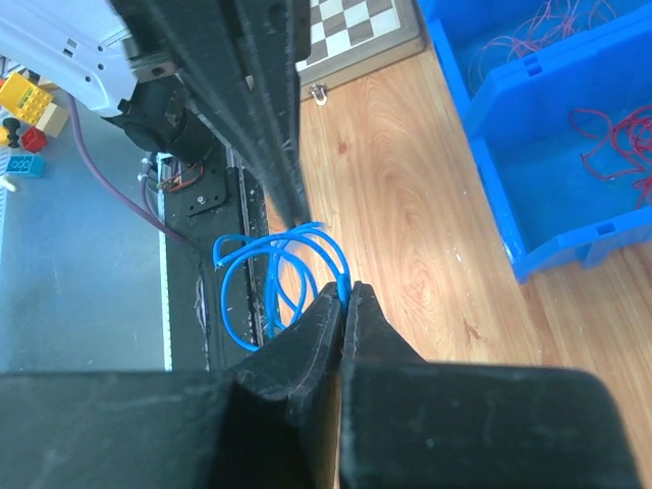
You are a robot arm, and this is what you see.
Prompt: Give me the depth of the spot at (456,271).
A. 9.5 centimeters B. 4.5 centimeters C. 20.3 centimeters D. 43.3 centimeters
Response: D. 43.3 centimeters

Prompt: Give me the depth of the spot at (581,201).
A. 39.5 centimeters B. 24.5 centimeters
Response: A. 39.5 centimeters

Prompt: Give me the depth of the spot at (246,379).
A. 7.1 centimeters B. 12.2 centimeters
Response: A. 7.1 centimeters

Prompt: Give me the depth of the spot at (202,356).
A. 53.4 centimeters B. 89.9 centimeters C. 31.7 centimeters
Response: A. 53.4 centimeters

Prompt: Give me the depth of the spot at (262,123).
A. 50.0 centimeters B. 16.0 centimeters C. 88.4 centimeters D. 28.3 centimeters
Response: B. 16.0 centimeters

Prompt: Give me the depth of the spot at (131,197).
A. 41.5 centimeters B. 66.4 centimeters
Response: B. 66.4 centimeters

